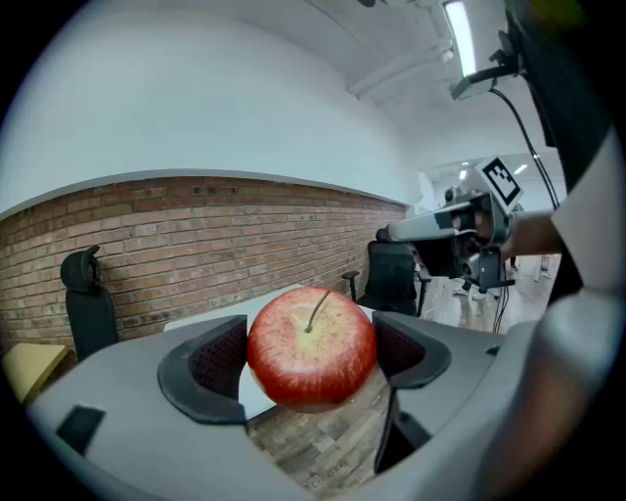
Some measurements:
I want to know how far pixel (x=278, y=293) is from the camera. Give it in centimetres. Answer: 85.3
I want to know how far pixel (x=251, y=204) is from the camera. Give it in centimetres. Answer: 77.8
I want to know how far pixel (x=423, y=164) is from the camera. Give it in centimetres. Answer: 237.5
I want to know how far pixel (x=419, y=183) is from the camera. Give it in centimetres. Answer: 253.1
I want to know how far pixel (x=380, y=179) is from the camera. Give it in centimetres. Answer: 156.5
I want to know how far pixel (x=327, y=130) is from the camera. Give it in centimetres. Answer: 98.2
